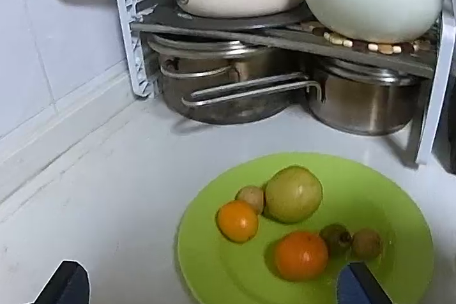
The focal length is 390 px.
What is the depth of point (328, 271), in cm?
30.2
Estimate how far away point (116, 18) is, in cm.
50.5
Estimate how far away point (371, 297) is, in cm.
9.1
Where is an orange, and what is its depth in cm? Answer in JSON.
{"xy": [300, 253], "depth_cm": 28.3}
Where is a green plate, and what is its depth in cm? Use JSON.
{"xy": [233, 281], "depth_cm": 29.9}
